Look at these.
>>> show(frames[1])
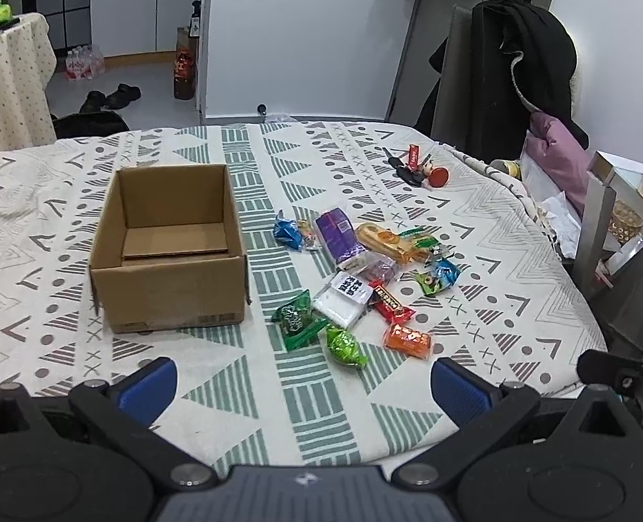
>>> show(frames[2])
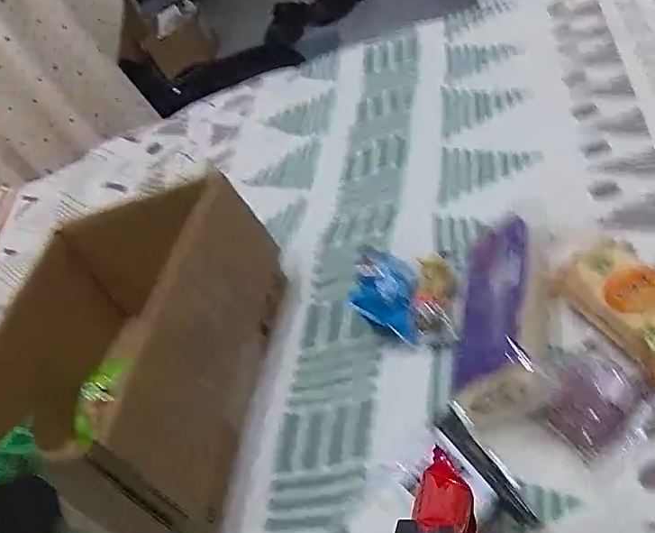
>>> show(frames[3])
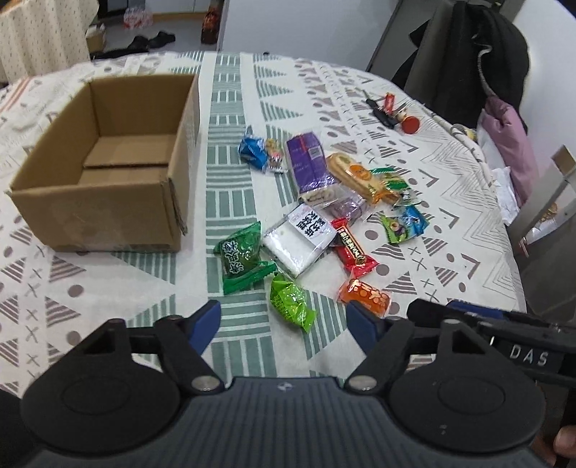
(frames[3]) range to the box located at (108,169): 28.1 cm
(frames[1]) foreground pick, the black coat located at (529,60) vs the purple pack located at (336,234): the purple pack
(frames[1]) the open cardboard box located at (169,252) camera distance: 48.9 cm
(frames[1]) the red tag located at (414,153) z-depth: 79.3 cm
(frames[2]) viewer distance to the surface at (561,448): 28.0 cm
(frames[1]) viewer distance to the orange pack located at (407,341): 43.6 cm
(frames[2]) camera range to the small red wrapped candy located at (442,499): 13.4 cm
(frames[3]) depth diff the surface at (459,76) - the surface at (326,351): 30.7 cm
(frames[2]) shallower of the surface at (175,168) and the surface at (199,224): the surface at (199,224)
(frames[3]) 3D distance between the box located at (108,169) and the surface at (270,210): 21.8 cm
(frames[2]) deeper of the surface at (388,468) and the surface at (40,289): the surface at (40,289)
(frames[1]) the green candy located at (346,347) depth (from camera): 40.3 cm
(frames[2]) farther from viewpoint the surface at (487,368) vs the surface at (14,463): the surface at (487,368)
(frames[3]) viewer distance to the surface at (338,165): 35.0 cm
